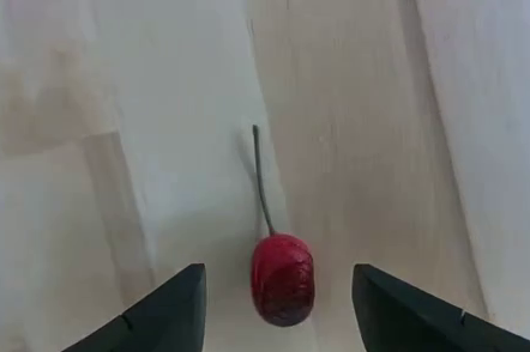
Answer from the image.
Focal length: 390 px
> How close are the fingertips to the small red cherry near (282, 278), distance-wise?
6 mm.
